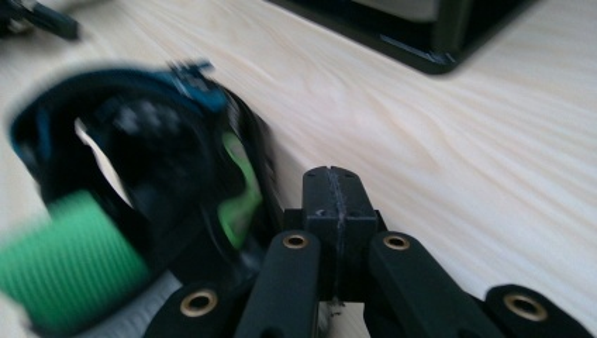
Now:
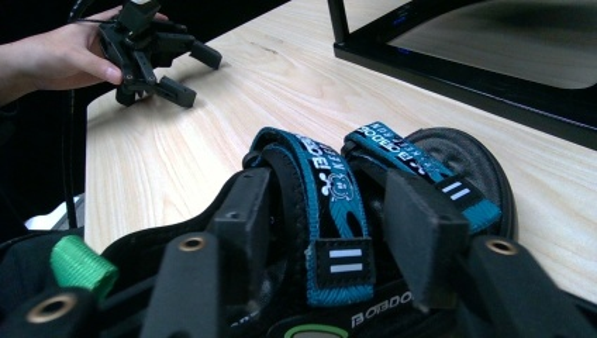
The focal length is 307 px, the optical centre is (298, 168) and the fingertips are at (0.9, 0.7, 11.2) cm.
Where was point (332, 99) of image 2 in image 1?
[224, 31]
